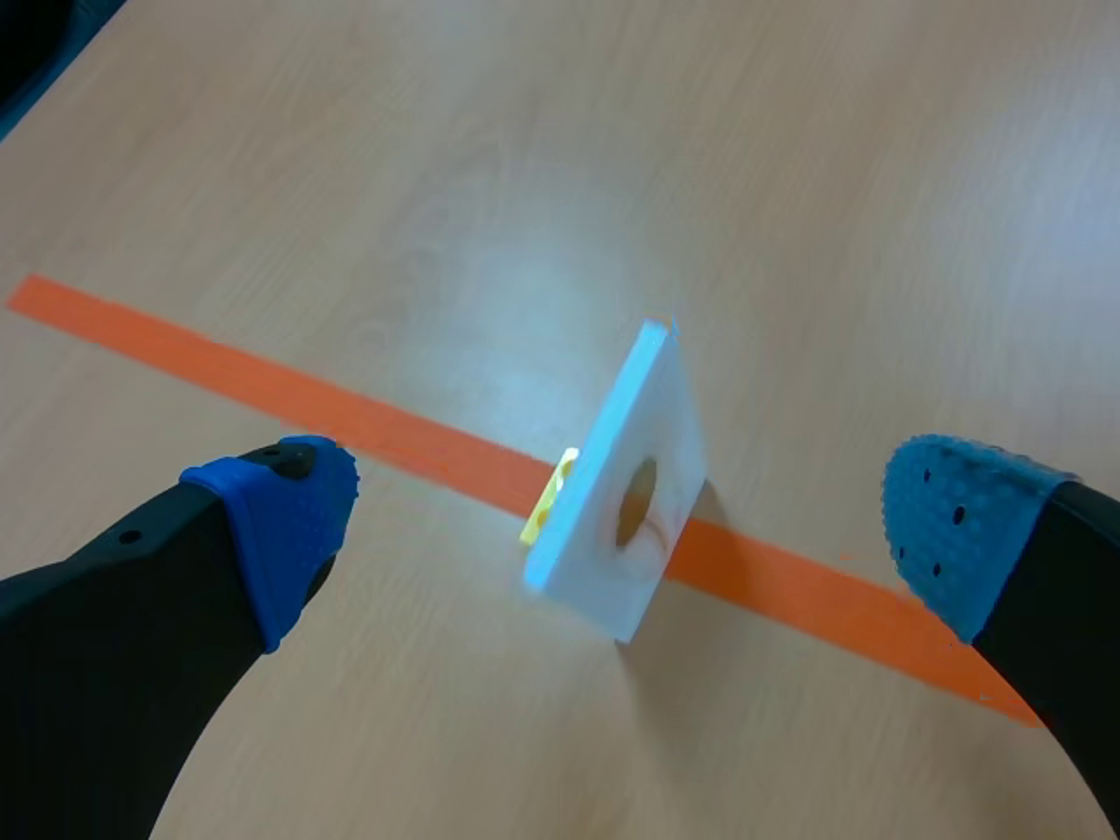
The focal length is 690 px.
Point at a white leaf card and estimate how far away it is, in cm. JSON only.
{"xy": [622, 490], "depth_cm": 13.7}
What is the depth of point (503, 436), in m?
0.224
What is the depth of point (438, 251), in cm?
26.2
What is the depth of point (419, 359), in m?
0.244
